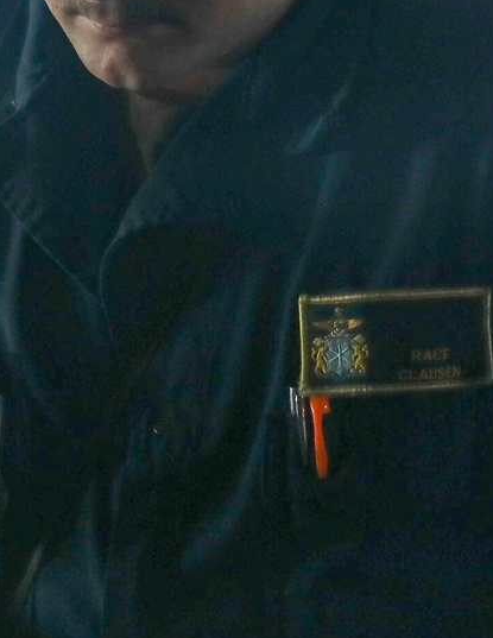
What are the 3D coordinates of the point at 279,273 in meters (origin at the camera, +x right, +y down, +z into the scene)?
(0.02, -0.03, 0.98)

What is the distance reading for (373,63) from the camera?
101 cm

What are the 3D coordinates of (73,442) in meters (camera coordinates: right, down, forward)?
(-0.12, 0.08, 0.98)

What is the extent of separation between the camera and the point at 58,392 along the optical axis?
3.26 ft

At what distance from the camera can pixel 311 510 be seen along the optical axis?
0.93 m

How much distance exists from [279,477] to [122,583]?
12cm

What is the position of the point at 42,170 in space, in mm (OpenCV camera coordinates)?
(-146, -106, 1019)

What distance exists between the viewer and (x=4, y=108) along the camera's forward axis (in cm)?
107

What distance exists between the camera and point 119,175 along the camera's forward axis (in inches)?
41.3

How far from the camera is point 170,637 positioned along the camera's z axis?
3.06 ft

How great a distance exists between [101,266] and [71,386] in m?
0.09

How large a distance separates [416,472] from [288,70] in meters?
0.30

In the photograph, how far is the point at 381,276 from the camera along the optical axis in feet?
3.17

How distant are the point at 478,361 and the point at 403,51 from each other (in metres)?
0.23

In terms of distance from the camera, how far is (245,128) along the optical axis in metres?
1.01

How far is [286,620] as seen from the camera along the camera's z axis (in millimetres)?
922

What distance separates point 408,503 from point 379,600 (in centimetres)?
7

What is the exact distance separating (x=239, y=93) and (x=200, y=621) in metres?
0.36
